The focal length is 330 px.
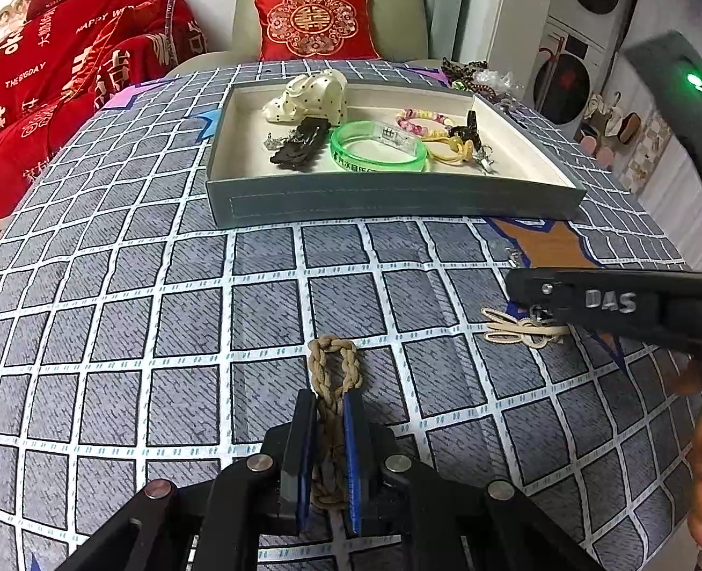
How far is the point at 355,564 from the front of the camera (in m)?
0.088

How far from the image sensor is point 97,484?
0.089m

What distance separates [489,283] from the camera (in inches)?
7.22

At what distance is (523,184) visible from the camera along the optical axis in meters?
0.205

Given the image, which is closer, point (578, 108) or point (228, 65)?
point (228, 65)

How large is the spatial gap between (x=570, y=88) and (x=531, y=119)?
1650 millimetres

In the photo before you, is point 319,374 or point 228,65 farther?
point 228,65

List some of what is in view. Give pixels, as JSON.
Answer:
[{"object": "tan braided bracelet", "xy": [334, 360]}]

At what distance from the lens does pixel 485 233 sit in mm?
214

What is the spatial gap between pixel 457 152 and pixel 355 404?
261 mm

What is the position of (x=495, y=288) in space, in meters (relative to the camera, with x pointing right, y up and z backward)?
(0.085, 0.000, -0.182)

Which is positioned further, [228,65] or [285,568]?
[228,65]

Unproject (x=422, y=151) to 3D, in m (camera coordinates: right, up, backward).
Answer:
(0.057, 0.106, -0.244)

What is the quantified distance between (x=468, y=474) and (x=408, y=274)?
0.106 meters

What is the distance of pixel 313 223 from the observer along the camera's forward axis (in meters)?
0.200

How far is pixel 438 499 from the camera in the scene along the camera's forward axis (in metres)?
0.059

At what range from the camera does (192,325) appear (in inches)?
5.76

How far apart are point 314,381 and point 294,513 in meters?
0.073
